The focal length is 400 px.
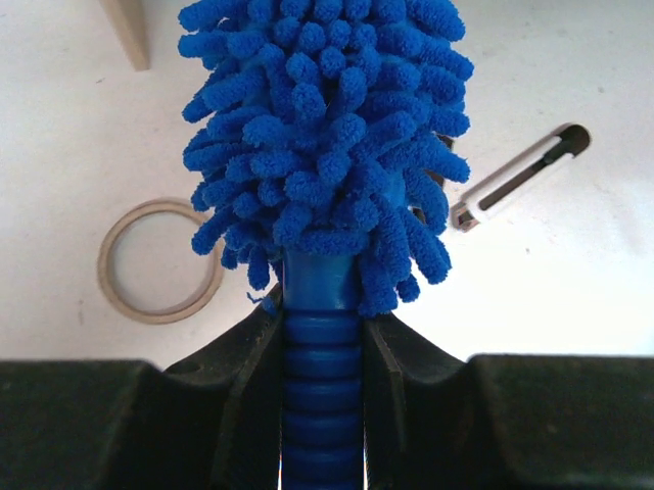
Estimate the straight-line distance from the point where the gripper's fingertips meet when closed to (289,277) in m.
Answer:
0.034

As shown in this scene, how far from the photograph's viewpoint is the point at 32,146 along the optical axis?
309 millimetres

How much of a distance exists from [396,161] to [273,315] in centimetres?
5.4

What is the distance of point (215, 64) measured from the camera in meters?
0.124

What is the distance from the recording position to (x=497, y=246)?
0.352 meters

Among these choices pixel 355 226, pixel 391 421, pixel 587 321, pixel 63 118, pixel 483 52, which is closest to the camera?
pixel 391 421

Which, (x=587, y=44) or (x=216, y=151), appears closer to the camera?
(x=216, y=151)

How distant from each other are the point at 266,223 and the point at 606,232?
0.377 m

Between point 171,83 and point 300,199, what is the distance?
0.953ft

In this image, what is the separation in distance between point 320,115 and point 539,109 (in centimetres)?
36.3

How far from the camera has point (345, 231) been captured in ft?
0.359

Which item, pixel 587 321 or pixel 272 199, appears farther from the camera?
pixel 587 321

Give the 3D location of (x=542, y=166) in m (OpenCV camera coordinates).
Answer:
(0.195, -0.071, 0.362)

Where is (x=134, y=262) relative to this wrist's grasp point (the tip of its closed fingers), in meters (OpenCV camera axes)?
(-0.145, -0.004, 0.155)

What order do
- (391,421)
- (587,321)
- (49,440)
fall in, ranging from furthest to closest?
(587,321) > (391,421) > (49,440)

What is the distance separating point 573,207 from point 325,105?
35.1 cm

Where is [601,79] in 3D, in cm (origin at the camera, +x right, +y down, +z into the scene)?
(28.0, -16.9, 40.5)

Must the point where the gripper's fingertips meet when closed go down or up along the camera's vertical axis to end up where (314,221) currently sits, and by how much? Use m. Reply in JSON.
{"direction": "up", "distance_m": 0.024}

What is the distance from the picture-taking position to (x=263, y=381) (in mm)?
78

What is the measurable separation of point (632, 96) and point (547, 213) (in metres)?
0.171

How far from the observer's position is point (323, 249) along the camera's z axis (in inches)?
4.27

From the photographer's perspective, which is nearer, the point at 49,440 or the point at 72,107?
the point at 49,440

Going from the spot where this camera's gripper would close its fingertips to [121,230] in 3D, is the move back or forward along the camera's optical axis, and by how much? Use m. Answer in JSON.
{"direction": "forward", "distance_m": 0.151}

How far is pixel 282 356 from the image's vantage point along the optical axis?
111 mm

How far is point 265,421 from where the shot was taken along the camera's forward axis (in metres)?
0.081

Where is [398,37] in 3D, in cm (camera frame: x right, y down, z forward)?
(1.9, -5.6, 10.7)

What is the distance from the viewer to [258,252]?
0.125m
